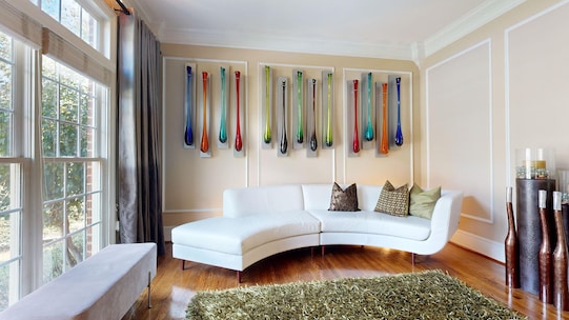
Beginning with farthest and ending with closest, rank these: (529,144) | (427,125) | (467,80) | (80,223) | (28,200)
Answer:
(427,125) > (467,80) > (529,144) > (80,223) > (28,200)

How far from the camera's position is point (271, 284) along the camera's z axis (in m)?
2.23

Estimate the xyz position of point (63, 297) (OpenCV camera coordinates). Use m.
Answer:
(-1.04, 0.64, 1.27)

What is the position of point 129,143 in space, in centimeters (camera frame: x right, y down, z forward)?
(-143, -15, 248)

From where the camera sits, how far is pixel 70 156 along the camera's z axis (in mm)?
2024

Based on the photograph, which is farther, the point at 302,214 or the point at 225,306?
the point at 302,214

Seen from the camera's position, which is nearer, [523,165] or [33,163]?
[33,163]

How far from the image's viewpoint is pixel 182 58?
3.39 m

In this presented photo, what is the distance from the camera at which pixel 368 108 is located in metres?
3.78

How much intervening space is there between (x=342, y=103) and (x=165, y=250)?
2.93 metres

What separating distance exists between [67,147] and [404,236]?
3.06m

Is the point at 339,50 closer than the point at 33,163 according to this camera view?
No

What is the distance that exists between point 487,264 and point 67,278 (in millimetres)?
3483

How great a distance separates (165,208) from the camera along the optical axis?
3.39 meters

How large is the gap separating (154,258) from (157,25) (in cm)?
265

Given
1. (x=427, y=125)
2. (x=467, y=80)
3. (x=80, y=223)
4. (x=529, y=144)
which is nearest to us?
(x=80, y=223)

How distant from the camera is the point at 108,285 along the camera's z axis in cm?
140

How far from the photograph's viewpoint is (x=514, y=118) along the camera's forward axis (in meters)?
2.64

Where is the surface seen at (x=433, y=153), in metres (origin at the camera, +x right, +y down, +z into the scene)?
(2.06, -0.10, 3.70)

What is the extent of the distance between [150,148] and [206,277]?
1.43m

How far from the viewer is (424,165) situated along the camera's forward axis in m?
3.88

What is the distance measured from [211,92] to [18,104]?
2.09 metres

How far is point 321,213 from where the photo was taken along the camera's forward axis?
3.15m
